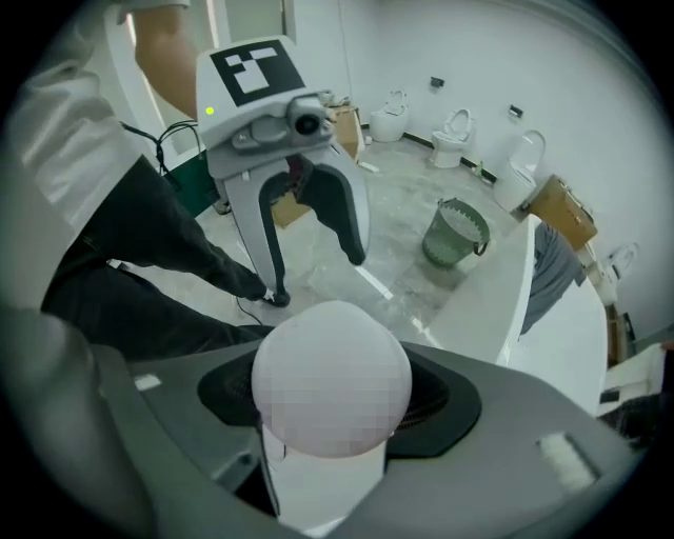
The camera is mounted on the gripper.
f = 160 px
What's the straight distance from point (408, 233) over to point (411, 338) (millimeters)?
686 mm

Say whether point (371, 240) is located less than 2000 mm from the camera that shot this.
Yes

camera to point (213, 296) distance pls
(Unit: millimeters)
850 mm

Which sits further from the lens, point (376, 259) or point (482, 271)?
Point (376, 259)

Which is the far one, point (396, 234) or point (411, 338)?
Point (396, 234)

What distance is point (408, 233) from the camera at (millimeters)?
1039 mm

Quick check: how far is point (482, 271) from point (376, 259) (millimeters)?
560 mm

